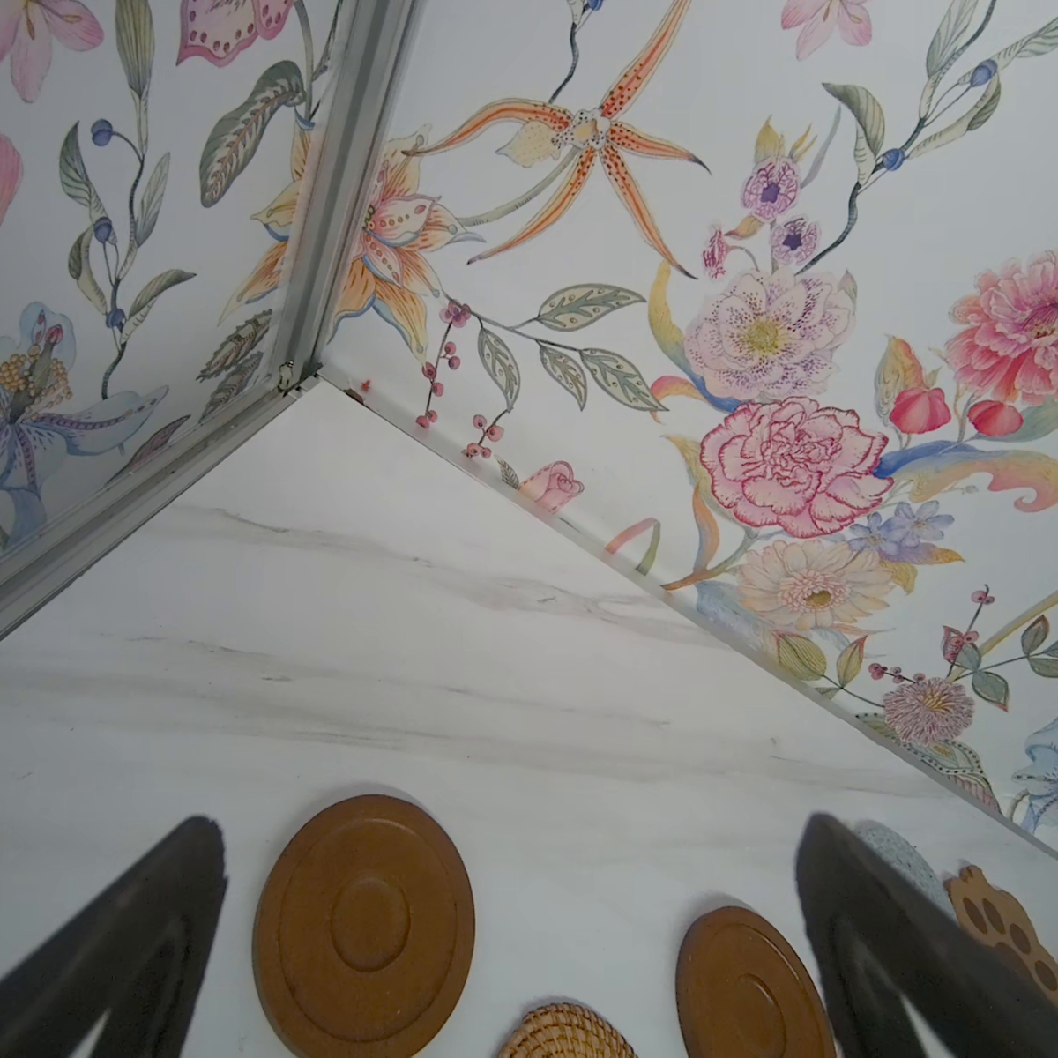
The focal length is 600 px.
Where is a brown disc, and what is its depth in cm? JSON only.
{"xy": [363, 916], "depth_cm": 29.4}
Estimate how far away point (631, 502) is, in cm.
59.0
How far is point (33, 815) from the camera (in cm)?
26.5
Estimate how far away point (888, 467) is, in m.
0.512
